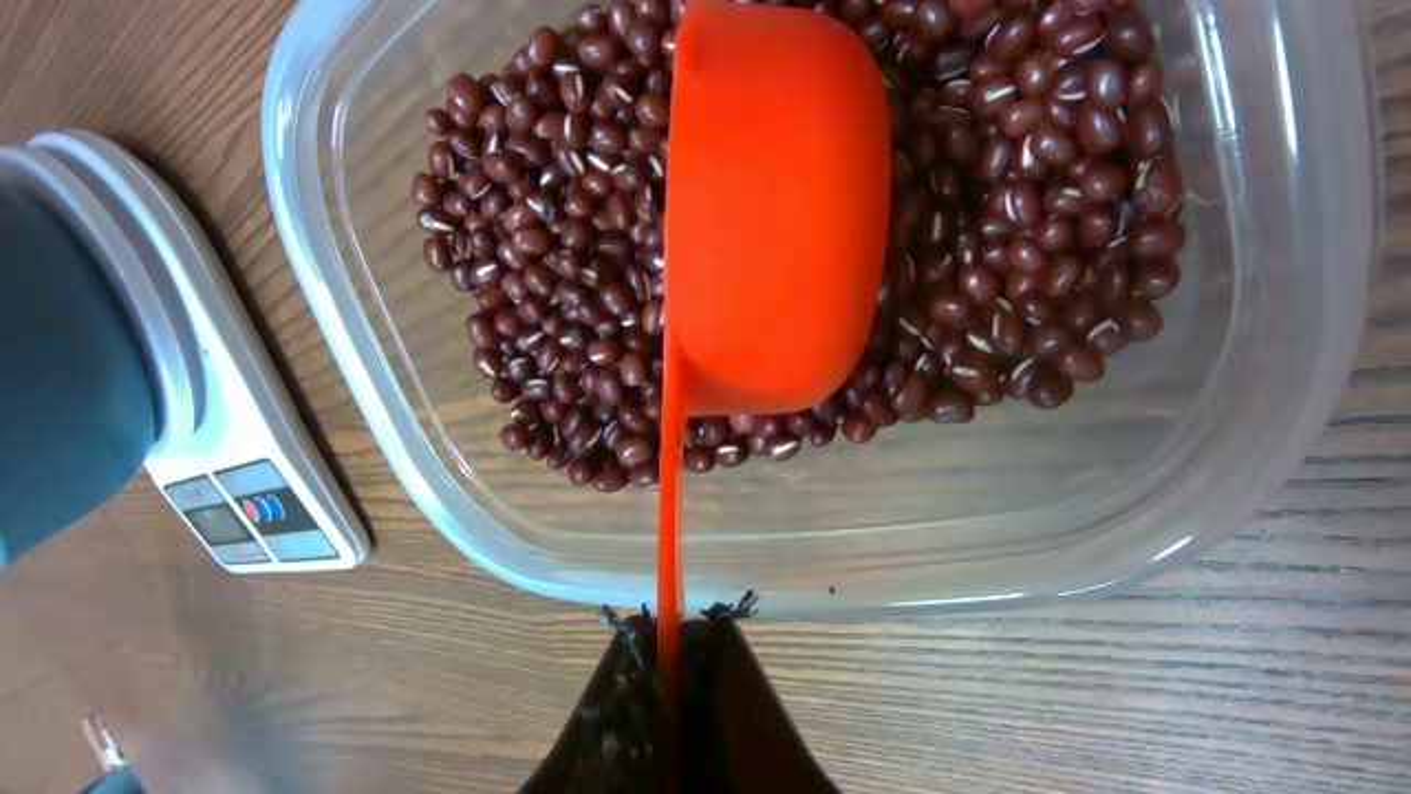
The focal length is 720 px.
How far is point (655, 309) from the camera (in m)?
0.140
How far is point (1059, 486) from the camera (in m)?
0.156
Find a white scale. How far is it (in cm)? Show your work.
Location: (237, 466)
Endpoints: (57, 133), (293, 570)
Span in the image = √((293 - 57)² + (570 - 133)²) = 497 px
Actual span ≈ 21.1 cm
Depth = focal length × actual span / span in the image = 720 × 21.1 / 497 = 30.6 cm
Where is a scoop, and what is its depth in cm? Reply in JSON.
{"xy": [781, 133], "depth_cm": 9.7}
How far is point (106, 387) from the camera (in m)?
0.267
